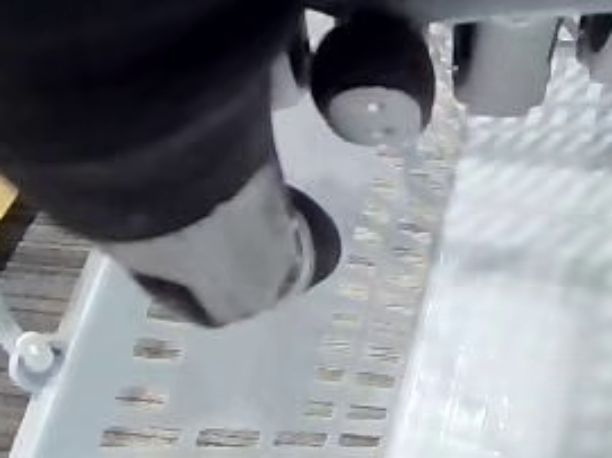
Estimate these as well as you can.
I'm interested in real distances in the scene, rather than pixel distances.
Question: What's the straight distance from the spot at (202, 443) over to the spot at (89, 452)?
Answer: 4.6cm

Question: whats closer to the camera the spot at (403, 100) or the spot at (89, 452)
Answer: the spot at (403, 100)

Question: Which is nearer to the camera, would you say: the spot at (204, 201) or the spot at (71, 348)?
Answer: the spot at (204, 201)

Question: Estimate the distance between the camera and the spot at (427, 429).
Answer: 35.4cm

